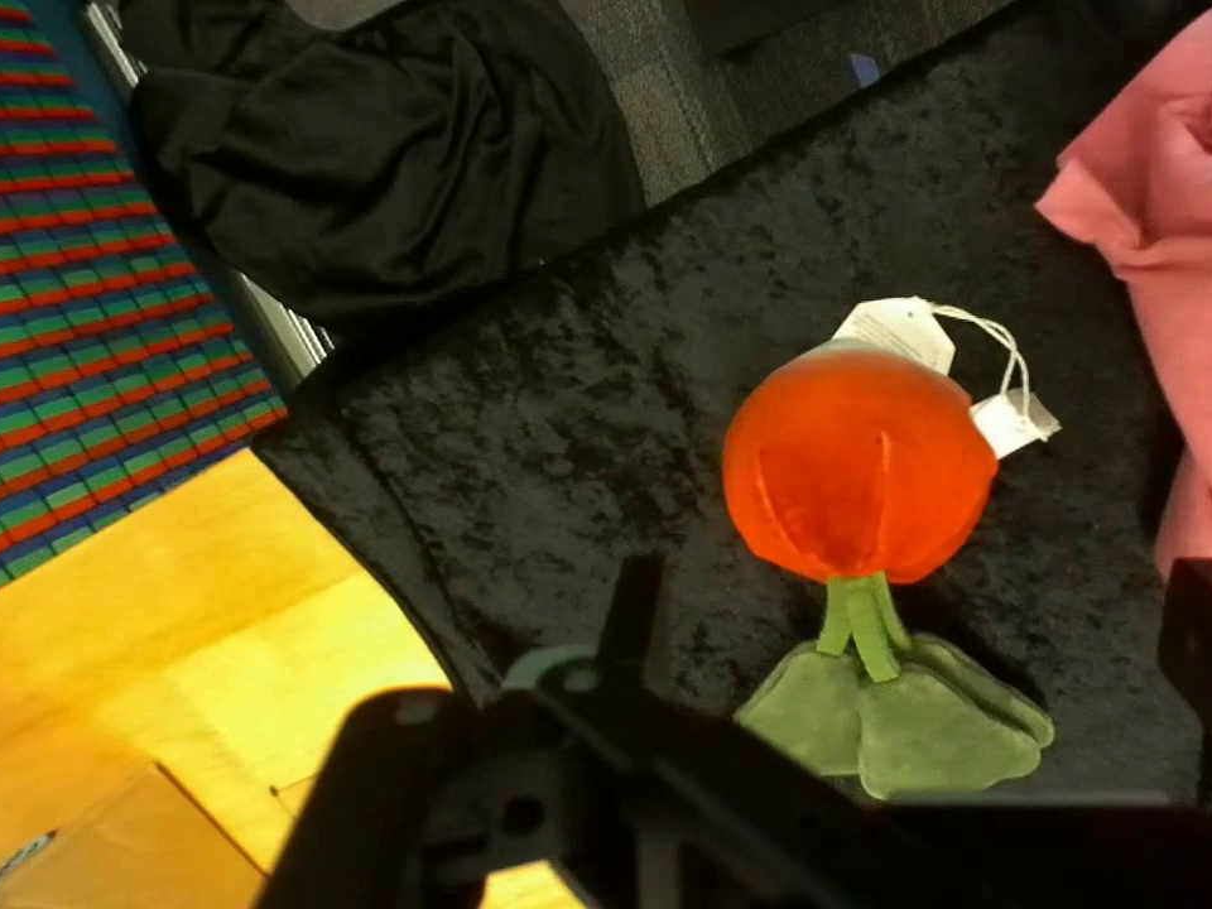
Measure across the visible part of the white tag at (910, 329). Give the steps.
Physical size ≈ 3.5 cm
Edges: (852, 310), (952, 343)
Apparent size = √((952 - 852)² + (343 - 310)²) = 105 px
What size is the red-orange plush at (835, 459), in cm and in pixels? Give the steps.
Physical size ≈ 8.0 cm
Edges: (731, 424), (981, 510)
Apparent size = √((981 - 731)² + (510 - 424)²) = 264 px
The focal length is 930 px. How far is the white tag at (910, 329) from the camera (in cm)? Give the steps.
Distance from the camera = focal length · physical size / apparent size = 930 · 3.5 / 105 = 31.0 cm
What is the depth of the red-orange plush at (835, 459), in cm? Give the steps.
Distance from the camera = focal length · physical size / apparent size = 930 · 8.0 / 264 = 28.2 cm
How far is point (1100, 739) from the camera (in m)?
0.354
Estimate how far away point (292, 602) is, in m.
0.402
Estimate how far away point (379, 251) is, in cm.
120.6
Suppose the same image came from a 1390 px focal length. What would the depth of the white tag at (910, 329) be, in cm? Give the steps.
Distance from the camera = focal length · physical size / apparent size = 1390 · 3.5 / 105 = 46.3 cm
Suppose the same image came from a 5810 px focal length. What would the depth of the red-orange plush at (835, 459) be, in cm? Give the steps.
Distance from the camera = focal length · physical size / apparent size = 5810 · 8.0 / 264 = 176.1 cm
